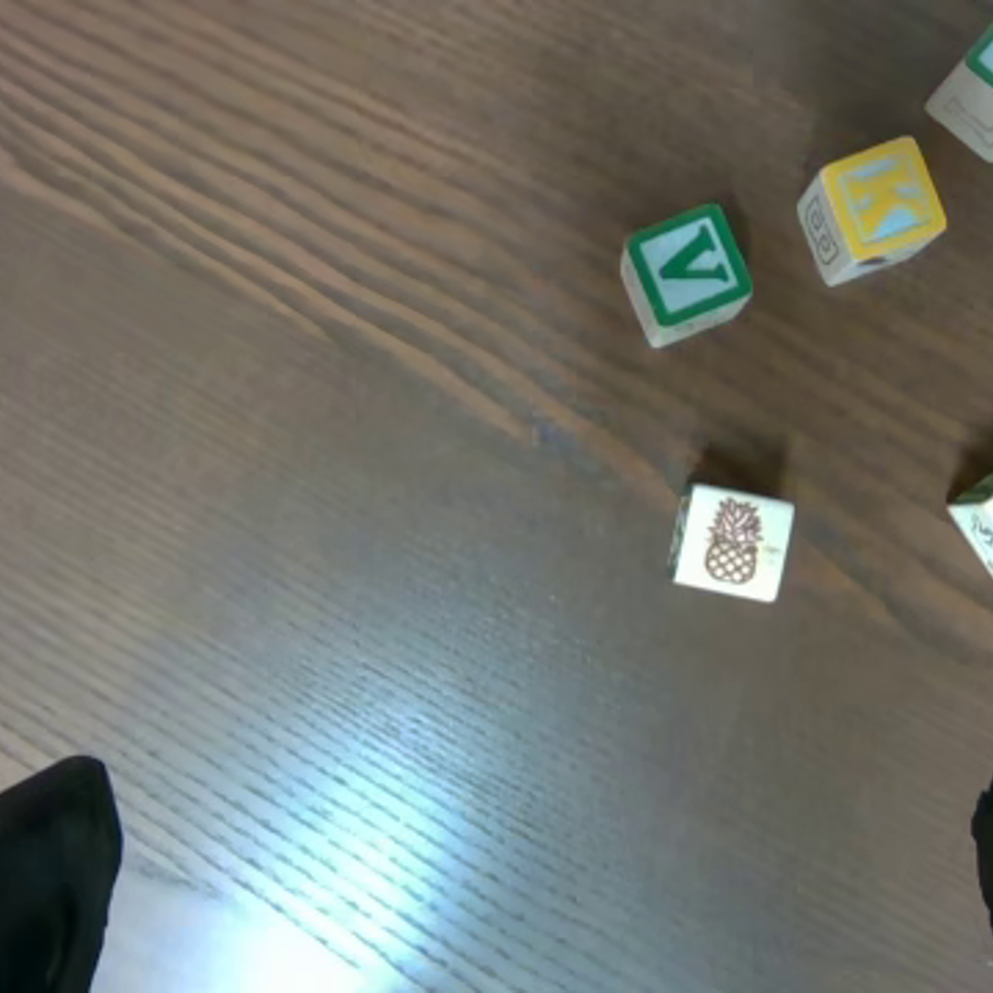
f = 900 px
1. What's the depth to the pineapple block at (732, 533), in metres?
0.261 metres
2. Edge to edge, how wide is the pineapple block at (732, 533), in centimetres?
3.1 centimetres
